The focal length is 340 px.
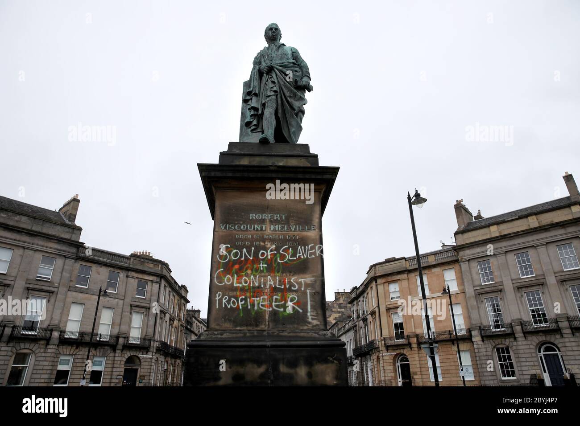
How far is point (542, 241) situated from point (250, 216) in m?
34.2

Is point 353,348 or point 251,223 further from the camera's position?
point 353,348

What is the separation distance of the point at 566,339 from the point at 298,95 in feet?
106

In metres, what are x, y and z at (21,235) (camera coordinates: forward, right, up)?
(30.28, -23.83, -1.96)

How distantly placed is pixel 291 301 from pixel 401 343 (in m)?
36.7

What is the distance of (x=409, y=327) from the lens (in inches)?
1471

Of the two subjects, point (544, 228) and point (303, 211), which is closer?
point (303, 211)

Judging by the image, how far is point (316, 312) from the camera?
4977 mm

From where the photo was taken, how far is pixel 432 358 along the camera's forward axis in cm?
1477

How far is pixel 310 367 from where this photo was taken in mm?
4434

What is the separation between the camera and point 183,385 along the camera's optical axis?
3686 mm

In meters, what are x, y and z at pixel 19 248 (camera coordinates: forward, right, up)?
(30.02, -23.74, -3.16)

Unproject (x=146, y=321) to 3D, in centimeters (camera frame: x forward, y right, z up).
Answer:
(3750, -1580, -1188)

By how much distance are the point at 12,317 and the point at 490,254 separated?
43.2m

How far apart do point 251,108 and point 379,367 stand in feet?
132

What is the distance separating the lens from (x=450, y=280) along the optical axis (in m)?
36.4

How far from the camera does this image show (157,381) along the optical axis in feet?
127

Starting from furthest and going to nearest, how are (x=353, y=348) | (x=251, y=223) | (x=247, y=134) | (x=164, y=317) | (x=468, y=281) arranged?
(x=353, y=348) → (x=164, y=317) → (x=468, y=281) → (x=247, y=134) → (x=251, y=223)

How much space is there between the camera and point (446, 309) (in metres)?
36.1

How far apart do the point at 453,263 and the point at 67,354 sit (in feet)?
127

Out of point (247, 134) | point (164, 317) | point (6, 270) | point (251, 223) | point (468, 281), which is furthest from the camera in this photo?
point (164, 317)

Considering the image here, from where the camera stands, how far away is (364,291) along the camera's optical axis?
46.8 m

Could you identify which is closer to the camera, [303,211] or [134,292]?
[303,211]
